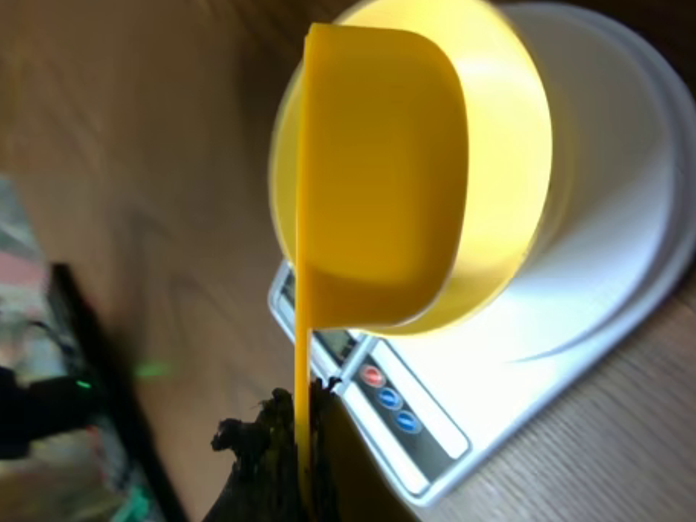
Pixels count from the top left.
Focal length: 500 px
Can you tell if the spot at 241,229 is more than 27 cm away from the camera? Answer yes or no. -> Yes.
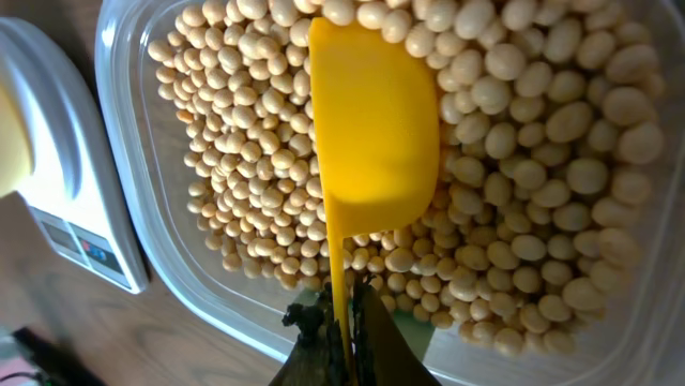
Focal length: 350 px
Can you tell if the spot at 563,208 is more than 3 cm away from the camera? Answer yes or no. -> Yes.
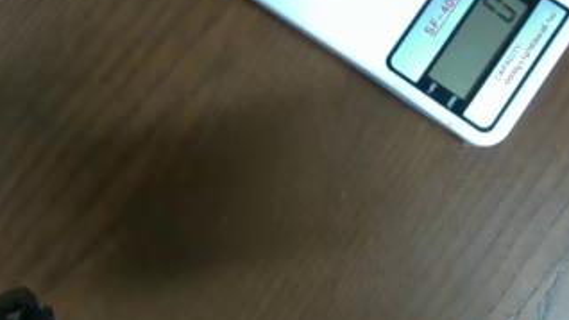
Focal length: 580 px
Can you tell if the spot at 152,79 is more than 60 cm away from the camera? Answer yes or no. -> No.
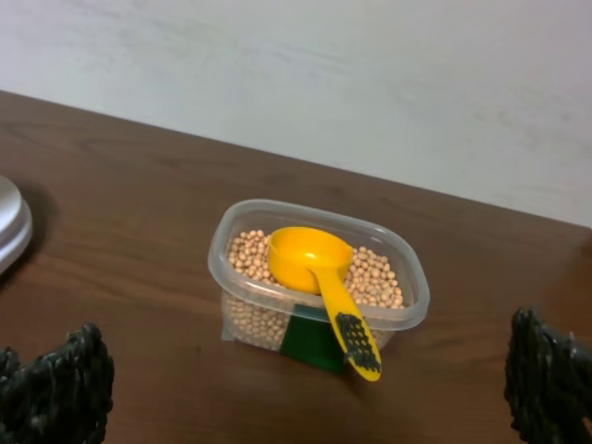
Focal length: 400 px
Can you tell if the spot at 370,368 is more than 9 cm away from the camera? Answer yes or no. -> Yes.
